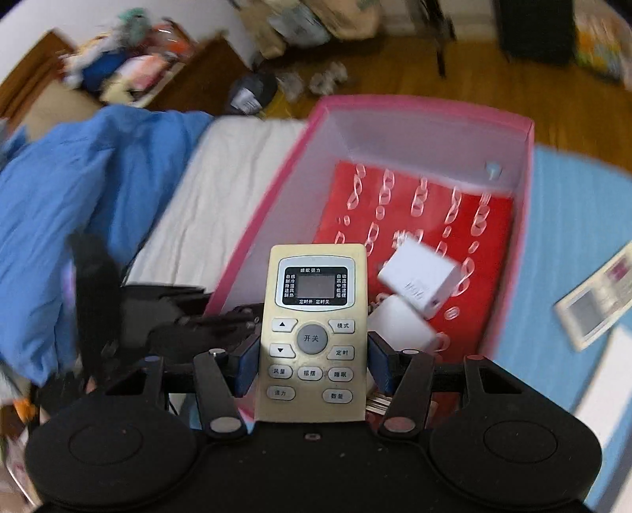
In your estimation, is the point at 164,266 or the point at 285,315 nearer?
the point at 285,315

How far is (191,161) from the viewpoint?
56.0cm

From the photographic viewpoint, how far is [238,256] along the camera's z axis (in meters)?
0.257

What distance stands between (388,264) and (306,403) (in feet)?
0.560

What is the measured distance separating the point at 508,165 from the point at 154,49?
1161 millimetres

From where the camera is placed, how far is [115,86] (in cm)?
67.9

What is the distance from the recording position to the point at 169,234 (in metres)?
0.504

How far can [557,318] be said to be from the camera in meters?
0.202

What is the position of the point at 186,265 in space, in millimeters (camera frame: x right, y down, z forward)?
(-203, -14, 449)

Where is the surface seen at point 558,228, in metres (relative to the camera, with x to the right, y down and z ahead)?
(0.262, -0.048, 0.227)

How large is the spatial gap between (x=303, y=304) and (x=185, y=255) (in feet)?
1.275

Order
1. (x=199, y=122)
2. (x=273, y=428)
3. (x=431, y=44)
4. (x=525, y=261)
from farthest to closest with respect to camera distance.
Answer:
(x=431, y=44)
(x=199, y=122)
(x=525, y=261)
(x=273, y=428)

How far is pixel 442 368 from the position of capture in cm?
8.6

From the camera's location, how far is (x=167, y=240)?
1.638 feet

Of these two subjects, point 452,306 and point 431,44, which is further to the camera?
point 431,44

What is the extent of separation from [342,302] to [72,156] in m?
0.554

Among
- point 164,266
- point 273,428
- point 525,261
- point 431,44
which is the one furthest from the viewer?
point 431,44

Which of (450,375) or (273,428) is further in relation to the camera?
(450,375)

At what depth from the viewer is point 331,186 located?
13.19 inches

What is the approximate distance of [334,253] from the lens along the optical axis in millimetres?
138

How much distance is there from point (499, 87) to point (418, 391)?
1.305m

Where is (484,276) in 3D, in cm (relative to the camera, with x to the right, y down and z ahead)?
(15.5, 0.2, 23.1)

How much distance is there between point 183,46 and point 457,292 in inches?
44.80
